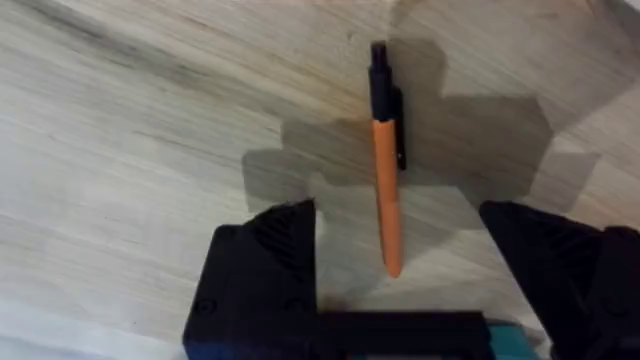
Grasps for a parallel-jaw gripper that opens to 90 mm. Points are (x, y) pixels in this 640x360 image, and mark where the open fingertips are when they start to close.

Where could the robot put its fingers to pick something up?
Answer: [[355, 190], [420, 182]]

